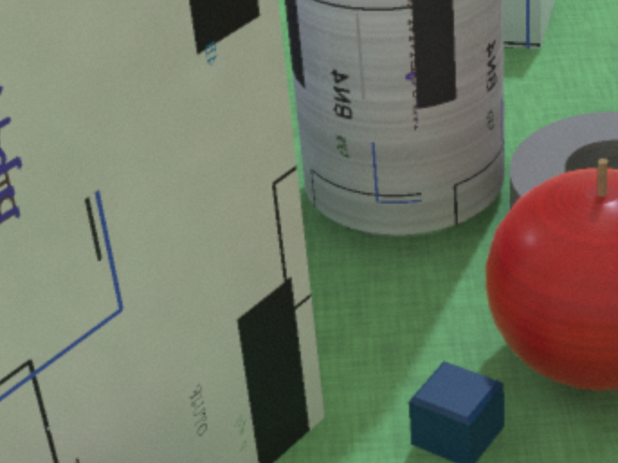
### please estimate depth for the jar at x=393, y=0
About 0.421m

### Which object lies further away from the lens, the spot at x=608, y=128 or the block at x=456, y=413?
The spot at x=608, y=128

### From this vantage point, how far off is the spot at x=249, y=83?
About 0.340m

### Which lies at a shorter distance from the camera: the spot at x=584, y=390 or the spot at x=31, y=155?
The spot at x=31, y=155

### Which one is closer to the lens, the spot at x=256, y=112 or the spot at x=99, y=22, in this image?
The spot at x=99, y=22

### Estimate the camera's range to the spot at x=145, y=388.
About 0.348m

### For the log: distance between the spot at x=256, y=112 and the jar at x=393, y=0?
About 0.091m

